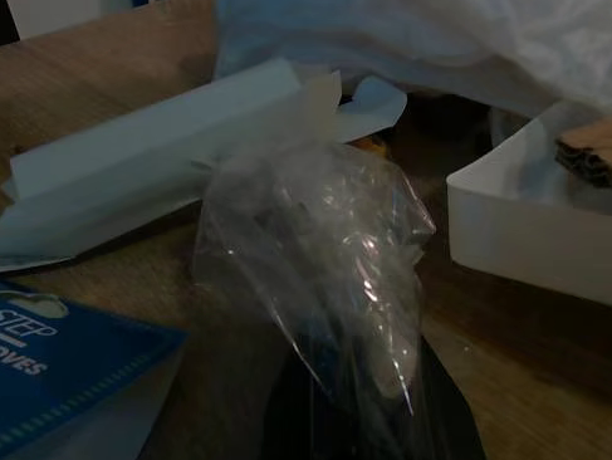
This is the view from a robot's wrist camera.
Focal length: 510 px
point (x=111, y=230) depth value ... 135 millimeters
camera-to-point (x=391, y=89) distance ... 168 millimeters
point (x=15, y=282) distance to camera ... 136 millimeters
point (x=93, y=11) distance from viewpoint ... 593 millimeters
